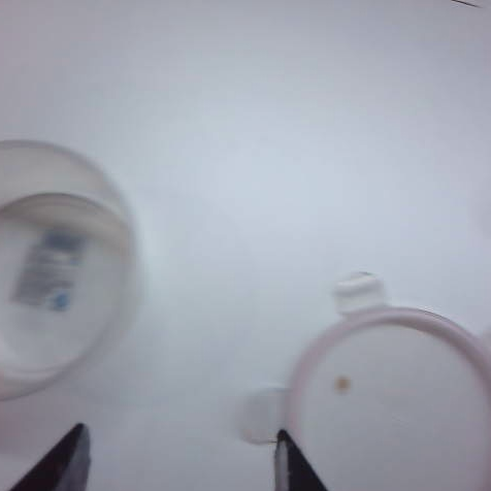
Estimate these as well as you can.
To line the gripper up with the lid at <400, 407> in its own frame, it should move 12.6 cm right and 18.1 cm down.
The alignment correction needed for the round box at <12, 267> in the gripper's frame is 15.1 cm left and 11.2 cm down.
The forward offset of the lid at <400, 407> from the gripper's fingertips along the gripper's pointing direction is 15.7 cm.
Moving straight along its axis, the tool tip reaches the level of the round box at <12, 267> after 22.1 cm.
